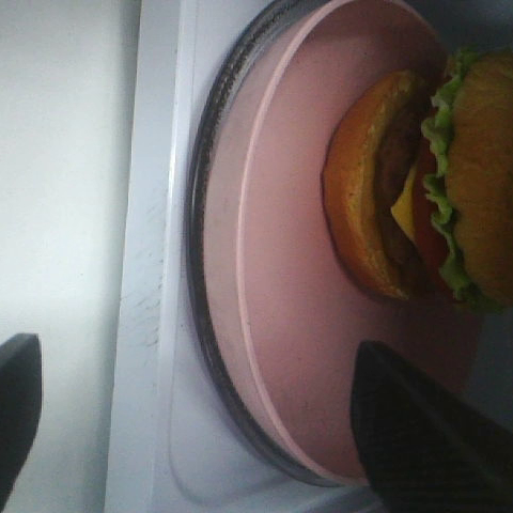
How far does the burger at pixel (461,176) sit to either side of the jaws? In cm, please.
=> 9.4 cm right.
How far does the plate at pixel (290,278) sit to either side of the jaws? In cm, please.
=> 4.0 cm right.
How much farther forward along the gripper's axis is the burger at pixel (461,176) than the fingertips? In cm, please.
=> ~8.6 cm.
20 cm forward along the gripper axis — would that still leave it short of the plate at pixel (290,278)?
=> No.
